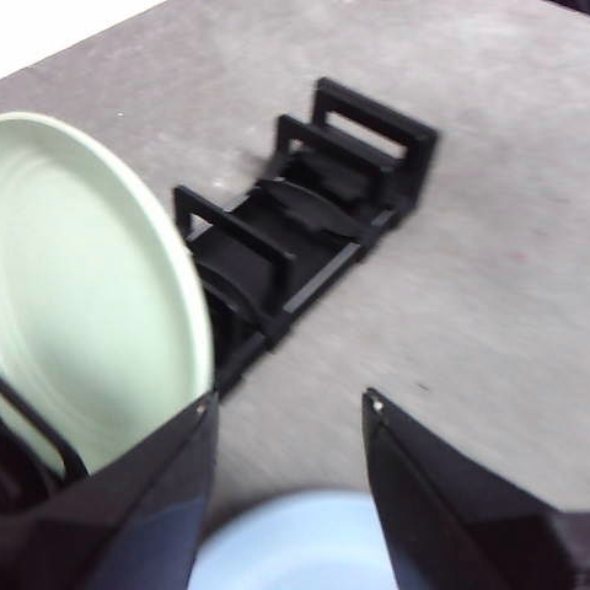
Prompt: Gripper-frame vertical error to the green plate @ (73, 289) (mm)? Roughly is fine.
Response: down 33 millimeters

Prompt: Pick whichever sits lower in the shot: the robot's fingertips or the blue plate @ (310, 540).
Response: the blue plate @ (310, 540)

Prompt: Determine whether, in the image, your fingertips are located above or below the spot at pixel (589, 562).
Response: above

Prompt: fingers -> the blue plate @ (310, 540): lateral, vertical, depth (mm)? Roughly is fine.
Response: right 10 millimeters, down 165 millimeters, forward 139 millimeters

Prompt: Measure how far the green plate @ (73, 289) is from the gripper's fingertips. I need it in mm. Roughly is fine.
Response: 220 millimeters

